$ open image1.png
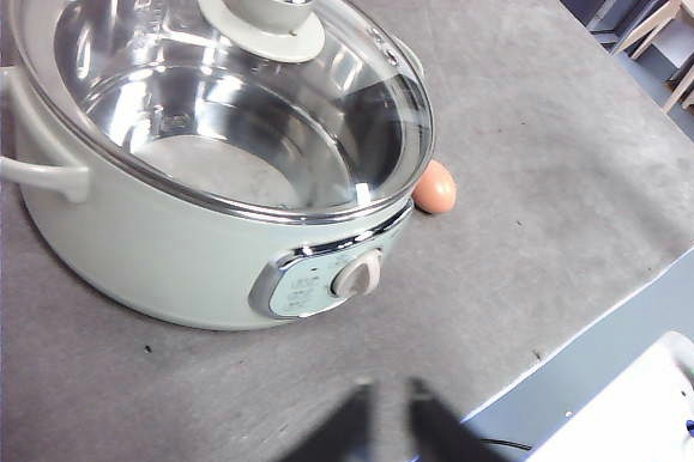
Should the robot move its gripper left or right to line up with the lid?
Left.
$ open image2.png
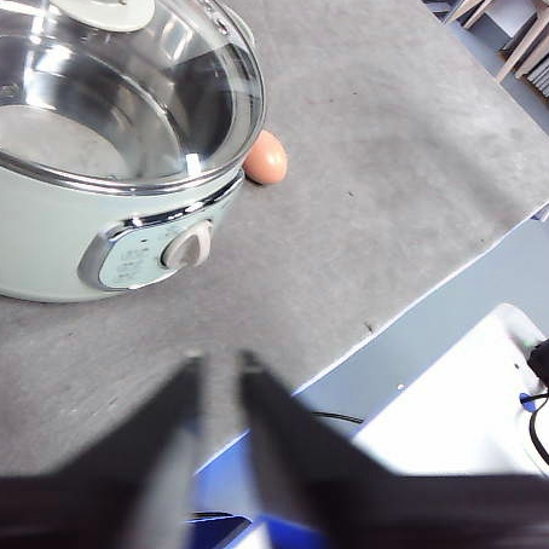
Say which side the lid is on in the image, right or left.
Left.
